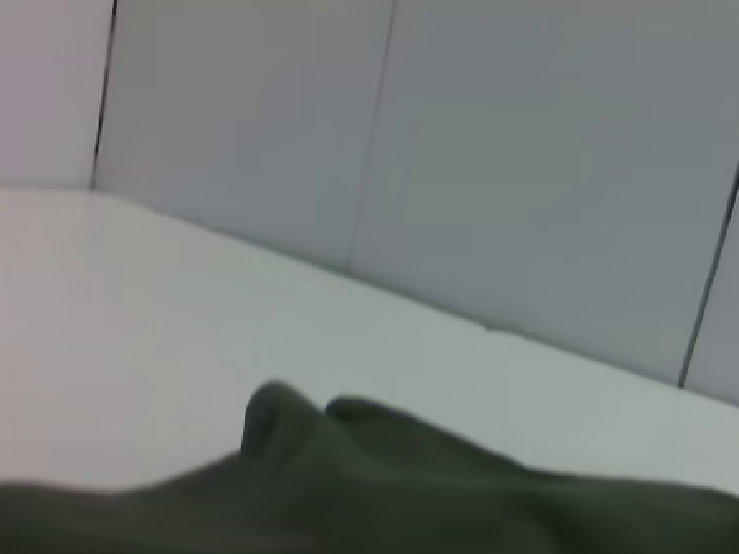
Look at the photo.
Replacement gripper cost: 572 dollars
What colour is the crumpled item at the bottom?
Dark green
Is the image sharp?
No, it's rather blurry
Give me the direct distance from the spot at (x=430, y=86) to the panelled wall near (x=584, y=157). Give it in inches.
7.3
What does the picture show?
A dark green, crumpled cloth-like item lies in front of a plain pale surface, with grey panels separated by thin dark seams behind it.
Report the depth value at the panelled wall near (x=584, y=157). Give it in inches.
37.3
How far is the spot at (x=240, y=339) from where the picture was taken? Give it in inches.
30.3
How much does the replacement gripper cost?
572 dollars
